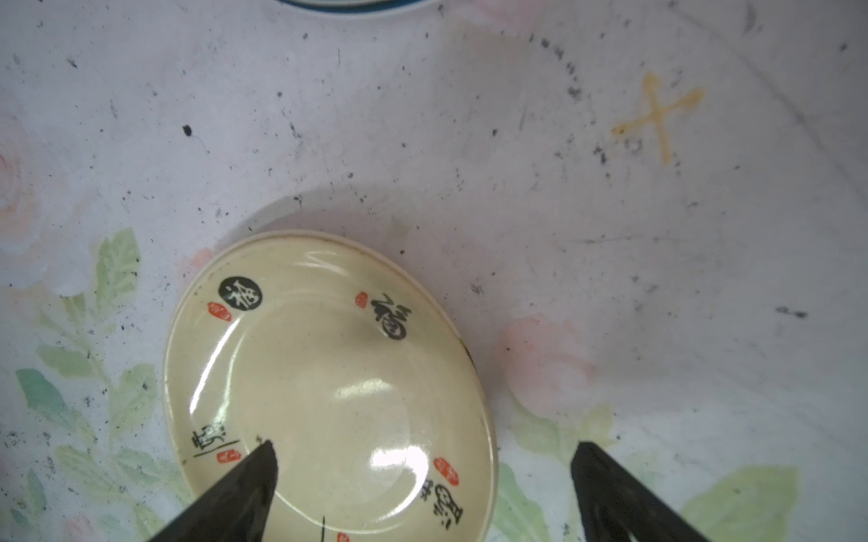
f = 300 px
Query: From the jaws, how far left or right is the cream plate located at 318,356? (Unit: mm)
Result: Left by 47 millimetres.
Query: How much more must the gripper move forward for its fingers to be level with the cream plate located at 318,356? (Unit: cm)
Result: Approx. 5 centimetres.
